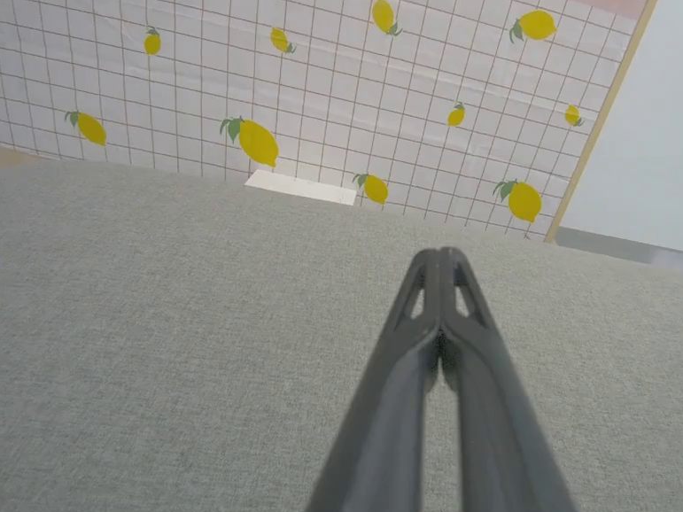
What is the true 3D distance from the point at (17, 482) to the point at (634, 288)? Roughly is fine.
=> ~46 centimetres
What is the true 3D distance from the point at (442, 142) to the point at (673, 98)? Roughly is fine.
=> ~59 centimetres
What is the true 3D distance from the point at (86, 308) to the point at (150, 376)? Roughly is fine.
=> ~7 centimetres
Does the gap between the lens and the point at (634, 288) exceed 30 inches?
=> nope
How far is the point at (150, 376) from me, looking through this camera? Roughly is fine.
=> ~24 centimetres
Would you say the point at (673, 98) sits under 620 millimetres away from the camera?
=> nope
